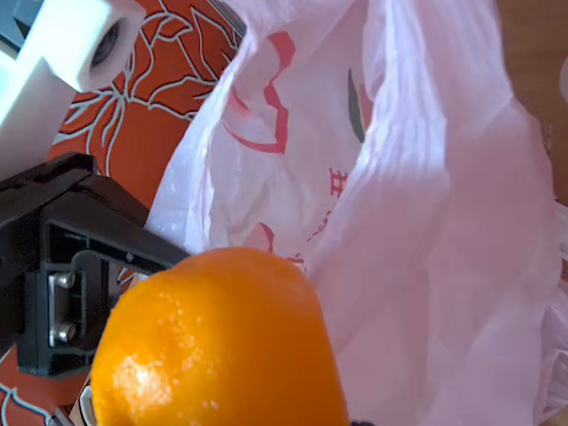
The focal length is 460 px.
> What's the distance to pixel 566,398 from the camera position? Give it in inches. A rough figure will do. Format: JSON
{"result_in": 14}
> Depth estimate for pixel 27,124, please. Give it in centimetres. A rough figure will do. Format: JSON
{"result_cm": 16}
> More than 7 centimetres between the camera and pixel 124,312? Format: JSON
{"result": true}
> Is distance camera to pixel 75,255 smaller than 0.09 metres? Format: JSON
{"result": false}
